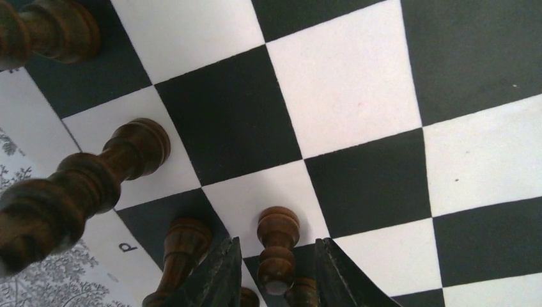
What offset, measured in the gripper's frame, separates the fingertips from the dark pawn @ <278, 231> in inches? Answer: 0.0 to the right, 0.2 up, 0.2 forward
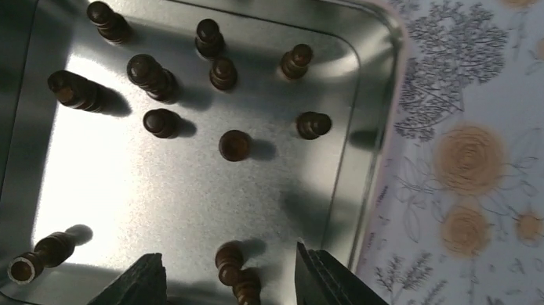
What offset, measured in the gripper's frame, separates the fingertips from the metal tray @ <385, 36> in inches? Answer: 2.5 to the right, 2.1 up, 3.3 forward
